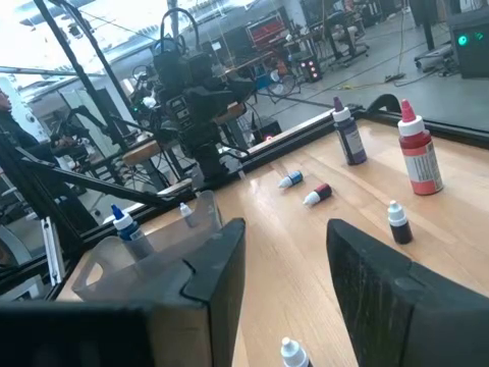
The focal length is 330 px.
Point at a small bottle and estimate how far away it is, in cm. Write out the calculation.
Location: (400, 229)
Opposite edges: (392, 201), (405, 244)
Size in pixels = sqrt((405 - 392)^2 + (244 - 201)^2) = 45 px
True size ≈ 4.8 cm
Depth = focal length * true size / size in pixels = 330 * 4.8 / 45 = 35.2 cm
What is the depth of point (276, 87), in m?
4.373
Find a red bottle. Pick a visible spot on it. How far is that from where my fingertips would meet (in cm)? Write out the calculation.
Where the fingertips would meet: at (291, 239), depth ≈ 10.9 cm
Red bottle: at (417, 146), depth ≈ 38.1 cm
Forward = object depth - fingertip depth = 38.1 - 10.9 = 27.2 cm
Right of the fingertips ≈ 17.2 cm
Down from the fingertips ≈ -6.2 cm
Straight-line distance = sqrt(forward^2 + right^2 + down^2) = sqrt(27.2^2 + 17.2^2 + (-6.2)^2) = 32.8 cm
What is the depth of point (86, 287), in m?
0.398
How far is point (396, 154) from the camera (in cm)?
53.5
